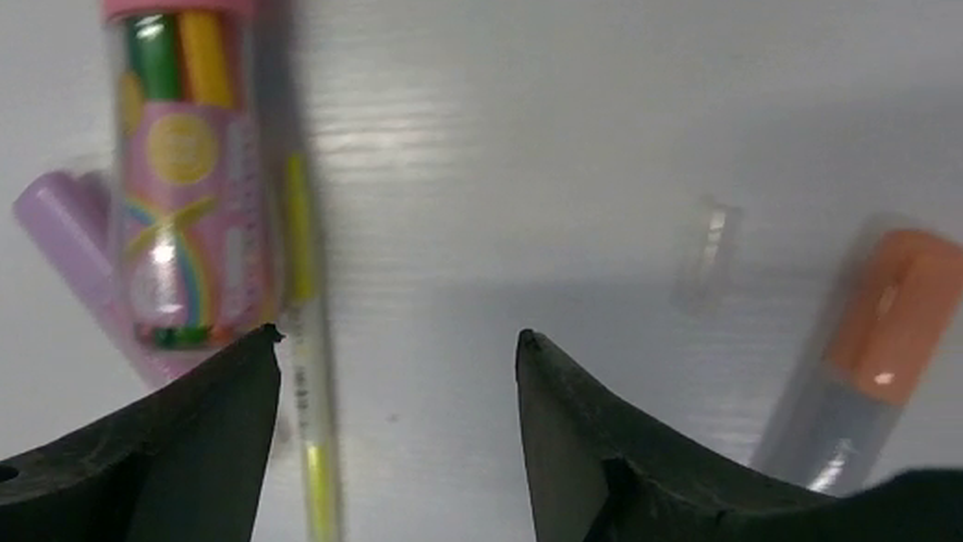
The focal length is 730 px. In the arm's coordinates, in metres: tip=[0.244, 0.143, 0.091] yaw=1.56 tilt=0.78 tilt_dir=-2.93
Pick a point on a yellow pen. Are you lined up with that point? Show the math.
Yellow pen: at (305, 306)
Going straight down, the gripper lands at: (459, 289)
Gap right in the picture ≈ -0.047 m
Gap up in the picture ≈ -0.007 m
Picture right, in the arm's axes = (cos(yaw), sin(yaw)) = (cos(1.56), sin(1.56)) = (0.011, 1.000)
Picture up, in the arm's axes = (-sin(yaw), cos(yaw)) = (-1.000, 0.011)
Move = gap right × picture right + gap up × picture up = -0.047 × (0.011, 1.000) + (-0.007) × (-1.000, 0.011) = (0.006, -0.047) m
Target = tip + move = (0.244, 0.143) + (0.006, -0.047) = (0.250, 0.096) m
Distance to move = √(0.006² + (-0.047)²) = 0.047 m
Lined up (within 0.02 m)? 0.047 ≥ 0.02, so no
